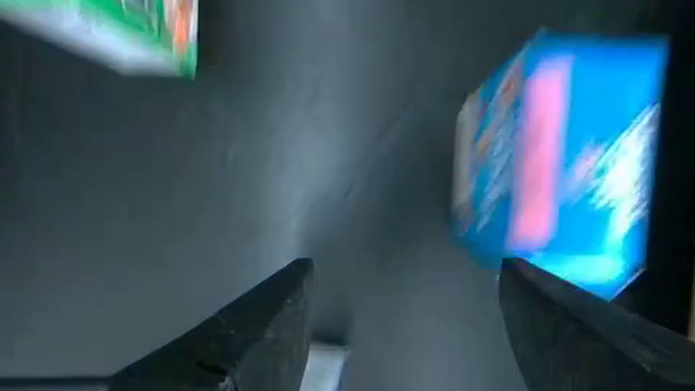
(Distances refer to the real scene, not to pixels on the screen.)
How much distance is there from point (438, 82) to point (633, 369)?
8.61 inches

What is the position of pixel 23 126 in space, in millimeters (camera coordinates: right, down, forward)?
(-188, -40, 281)

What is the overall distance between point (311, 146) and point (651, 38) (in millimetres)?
200

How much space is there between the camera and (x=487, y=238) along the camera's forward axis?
172 mm

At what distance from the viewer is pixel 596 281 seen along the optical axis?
136 mm

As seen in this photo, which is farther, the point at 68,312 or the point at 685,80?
the point at 68,312

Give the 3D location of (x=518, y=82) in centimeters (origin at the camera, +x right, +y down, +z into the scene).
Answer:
(5.9, -3.9, 15.6)

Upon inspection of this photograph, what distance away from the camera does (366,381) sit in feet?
0.868

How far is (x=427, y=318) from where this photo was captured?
26.1 centimetres

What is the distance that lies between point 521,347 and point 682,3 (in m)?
0.256

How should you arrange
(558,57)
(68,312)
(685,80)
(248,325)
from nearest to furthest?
1. (248,325)
2. (558,57)
3. (685,80)
4. (68,312)

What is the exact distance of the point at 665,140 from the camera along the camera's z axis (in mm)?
247

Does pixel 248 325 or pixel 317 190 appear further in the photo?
pixel 317 190

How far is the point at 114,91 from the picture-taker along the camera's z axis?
0.275 metres

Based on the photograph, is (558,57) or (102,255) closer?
(558,57)

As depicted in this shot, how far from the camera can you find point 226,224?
10.64 inches

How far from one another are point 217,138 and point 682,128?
263 mm

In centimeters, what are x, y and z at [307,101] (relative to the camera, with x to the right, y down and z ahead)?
(-2.2, -5.3, 26.5)

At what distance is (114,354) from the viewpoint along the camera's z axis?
0.912ft

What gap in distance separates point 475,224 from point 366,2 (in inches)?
5.72

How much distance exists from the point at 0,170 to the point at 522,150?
0.961ft

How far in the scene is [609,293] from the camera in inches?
5.40

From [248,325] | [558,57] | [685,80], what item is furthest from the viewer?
[685,80]
